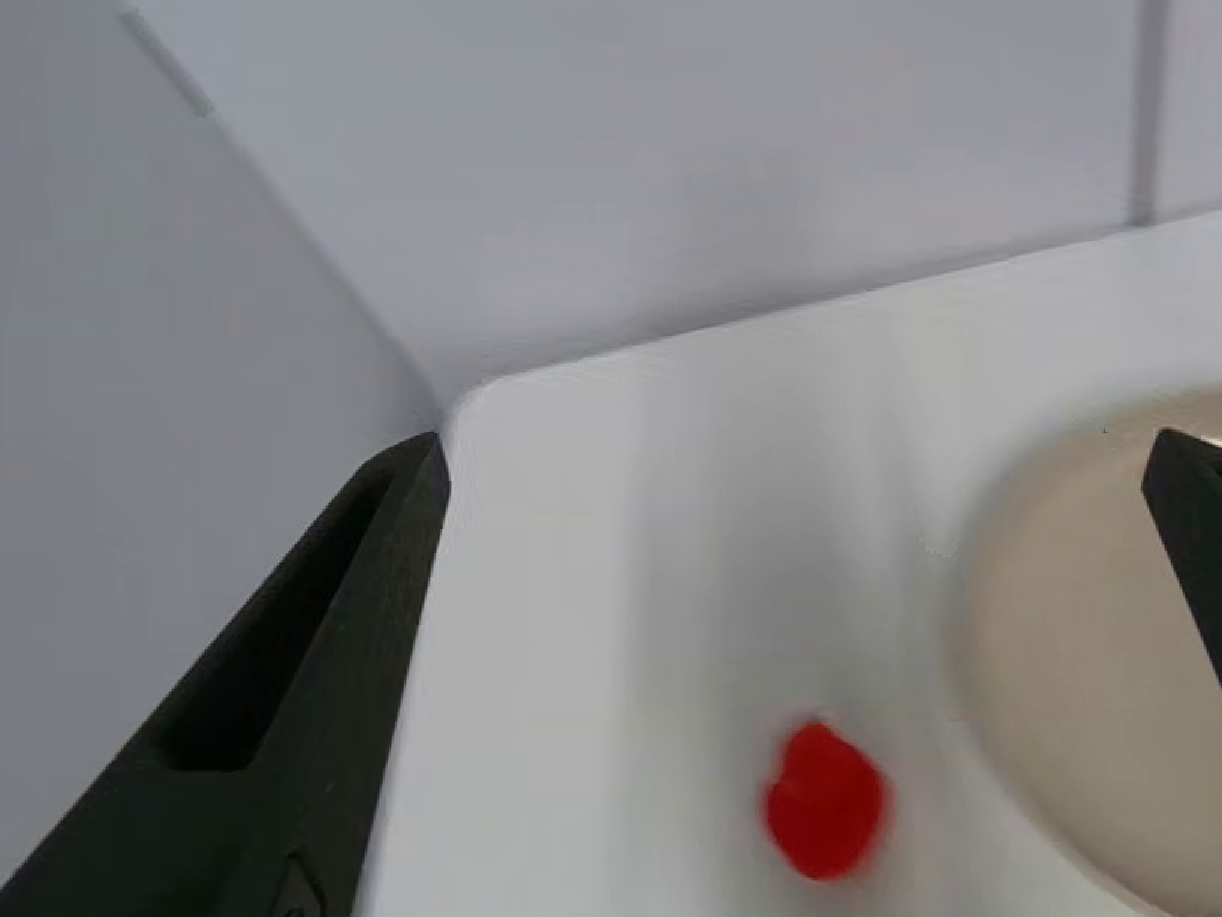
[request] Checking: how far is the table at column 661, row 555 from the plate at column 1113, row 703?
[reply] 8.0 inches
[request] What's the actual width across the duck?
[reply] 1.8 inches
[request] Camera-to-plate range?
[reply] 13.8 inches
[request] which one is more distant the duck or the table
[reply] the table
